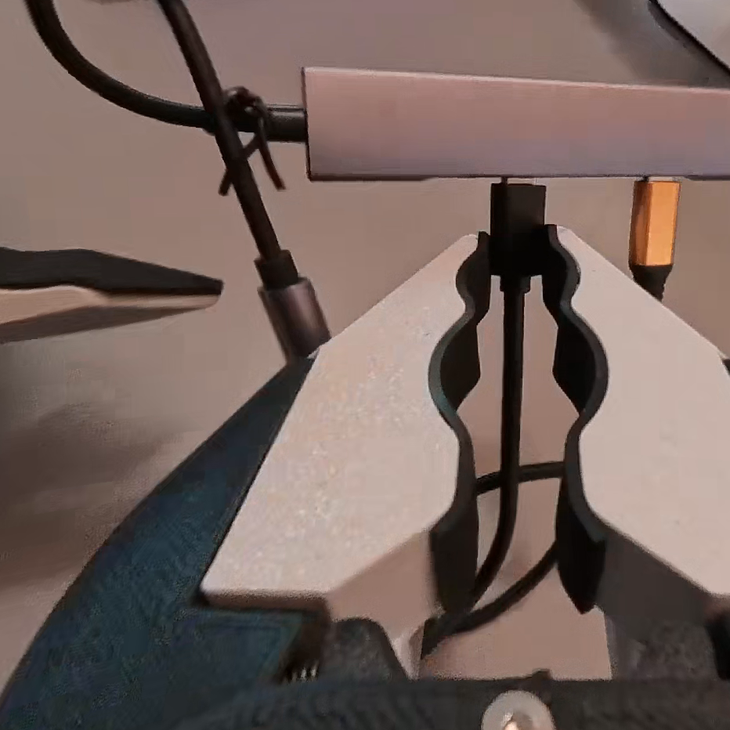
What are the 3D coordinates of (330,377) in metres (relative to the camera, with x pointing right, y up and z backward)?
(-0.004, -0.001, -0.095)

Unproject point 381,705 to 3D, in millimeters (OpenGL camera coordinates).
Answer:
(2, -27, -56)

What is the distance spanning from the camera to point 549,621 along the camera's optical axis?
21.0 centimetres

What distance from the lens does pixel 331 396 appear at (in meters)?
0.092

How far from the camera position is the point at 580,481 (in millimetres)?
73

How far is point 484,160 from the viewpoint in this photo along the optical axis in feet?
0.406

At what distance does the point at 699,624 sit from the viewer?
5.9cm

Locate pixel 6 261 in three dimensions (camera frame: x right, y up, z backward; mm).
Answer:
(-64, 21, -136)

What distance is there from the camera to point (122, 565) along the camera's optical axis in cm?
7.7

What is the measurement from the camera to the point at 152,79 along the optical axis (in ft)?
0.928

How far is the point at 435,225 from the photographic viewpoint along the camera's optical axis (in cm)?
27.1

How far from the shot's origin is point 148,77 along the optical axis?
28.4 cm
